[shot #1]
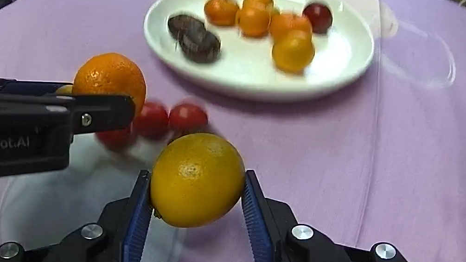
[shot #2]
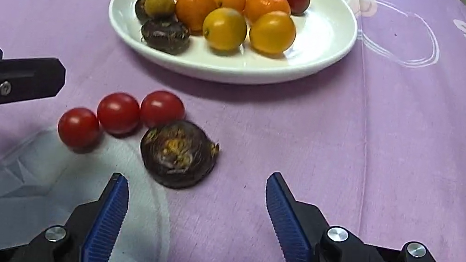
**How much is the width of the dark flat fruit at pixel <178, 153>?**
46 mm

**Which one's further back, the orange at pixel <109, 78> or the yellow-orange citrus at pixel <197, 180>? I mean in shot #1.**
the orange

